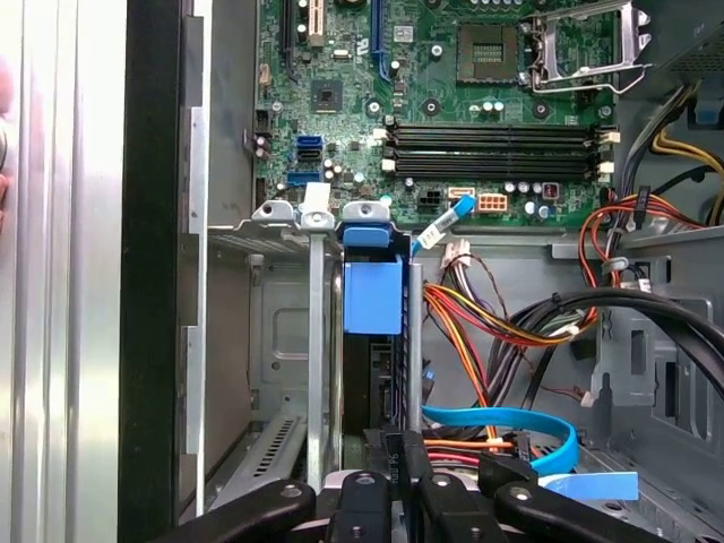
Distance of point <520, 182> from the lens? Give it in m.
0.296 m
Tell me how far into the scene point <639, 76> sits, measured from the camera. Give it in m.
0.281 m
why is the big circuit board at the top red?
it's not red, it's green
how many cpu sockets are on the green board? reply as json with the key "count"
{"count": 1}
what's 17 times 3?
it's 51
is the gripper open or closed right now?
it looks closed
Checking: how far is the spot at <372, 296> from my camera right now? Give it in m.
0.165 m
